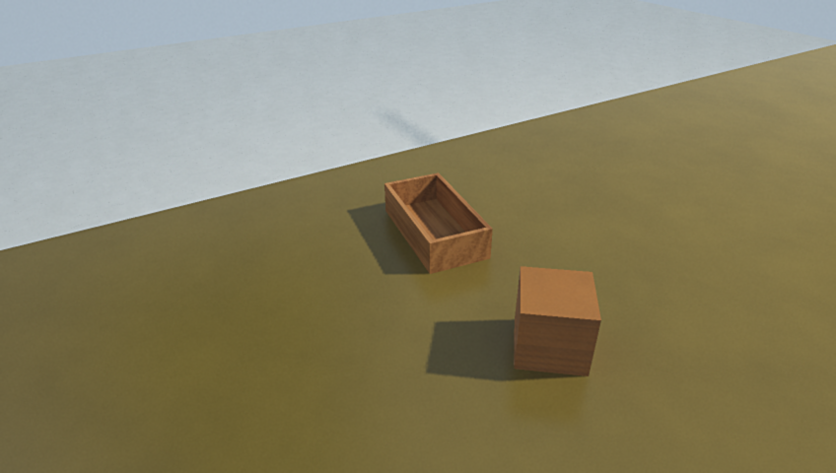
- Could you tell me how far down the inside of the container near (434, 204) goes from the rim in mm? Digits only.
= 20
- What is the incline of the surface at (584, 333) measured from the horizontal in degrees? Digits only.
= 90
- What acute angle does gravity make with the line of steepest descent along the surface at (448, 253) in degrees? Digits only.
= 0
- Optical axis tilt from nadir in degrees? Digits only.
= 57
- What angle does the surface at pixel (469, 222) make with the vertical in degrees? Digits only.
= 0
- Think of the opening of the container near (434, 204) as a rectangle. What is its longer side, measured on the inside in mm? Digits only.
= 78
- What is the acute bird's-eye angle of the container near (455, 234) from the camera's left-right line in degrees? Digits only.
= 68
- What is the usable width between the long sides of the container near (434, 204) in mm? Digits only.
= 37
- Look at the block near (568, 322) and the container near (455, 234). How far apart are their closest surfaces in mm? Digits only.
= 57
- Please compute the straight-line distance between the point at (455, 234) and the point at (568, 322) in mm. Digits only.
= 135
